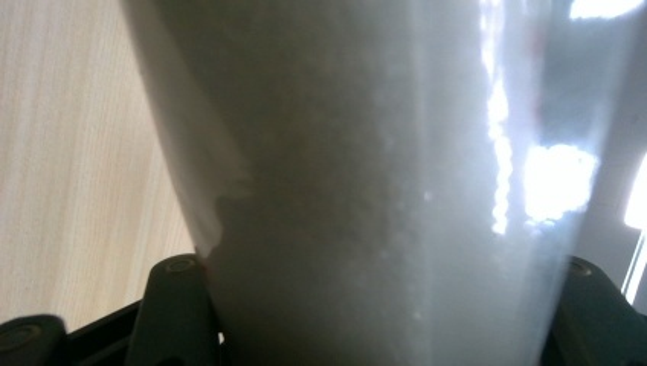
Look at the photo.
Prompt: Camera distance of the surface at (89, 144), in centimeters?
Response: 18.1 centimeters.

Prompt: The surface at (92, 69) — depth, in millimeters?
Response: 172 millimeters.

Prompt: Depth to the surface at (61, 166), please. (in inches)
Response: 6.7 inches.

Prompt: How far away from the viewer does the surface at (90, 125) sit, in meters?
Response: 0.180 meters.

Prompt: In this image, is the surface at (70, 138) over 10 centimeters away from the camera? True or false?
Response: True.

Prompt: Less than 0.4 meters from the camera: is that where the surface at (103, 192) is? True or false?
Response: True.

